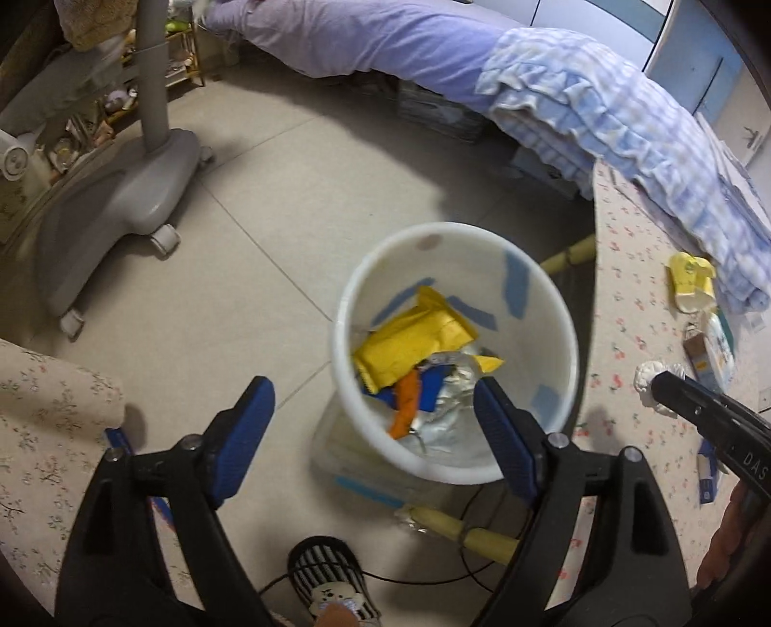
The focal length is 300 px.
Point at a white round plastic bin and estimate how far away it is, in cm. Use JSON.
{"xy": [518, 312], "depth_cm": 25.0}
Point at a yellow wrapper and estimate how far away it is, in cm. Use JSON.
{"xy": [432, 327], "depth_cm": 28.4}
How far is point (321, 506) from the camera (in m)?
0.371
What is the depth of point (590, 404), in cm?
16.5
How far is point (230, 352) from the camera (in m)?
0.461
